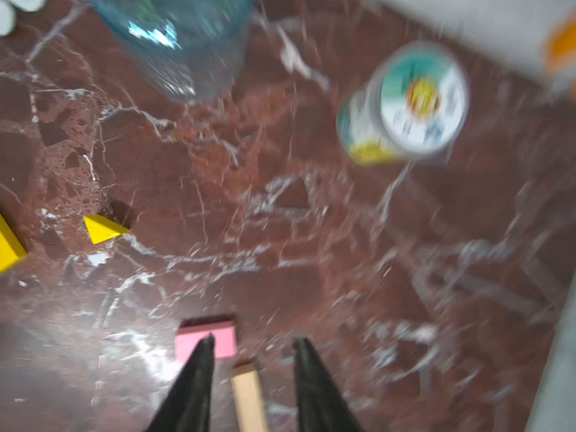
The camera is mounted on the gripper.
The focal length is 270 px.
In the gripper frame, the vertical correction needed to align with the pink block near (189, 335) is 16.8 centimeters down.
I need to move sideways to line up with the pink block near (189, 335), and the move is 7.1 centimeters left.
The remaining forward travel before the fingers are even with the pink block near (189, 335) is 13.3 centimeters.
